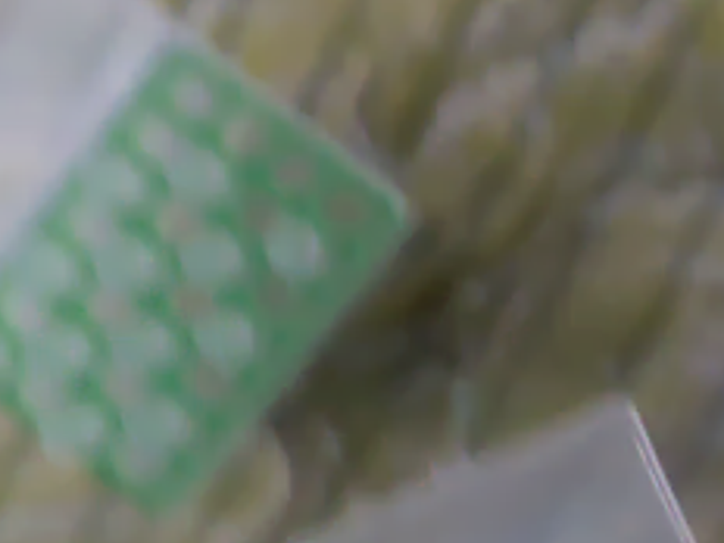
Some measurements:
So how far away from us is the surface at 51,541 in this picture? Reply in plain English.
Looks like 22.9 in.
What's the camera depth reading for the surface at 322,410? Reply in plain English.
Roughly 22.2 in.
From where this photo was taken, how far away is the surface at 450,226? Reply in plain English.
Roughly 21.9 in.
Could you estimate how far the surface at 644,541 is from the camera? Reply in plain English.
It's roughly 21.5 in from the lens.
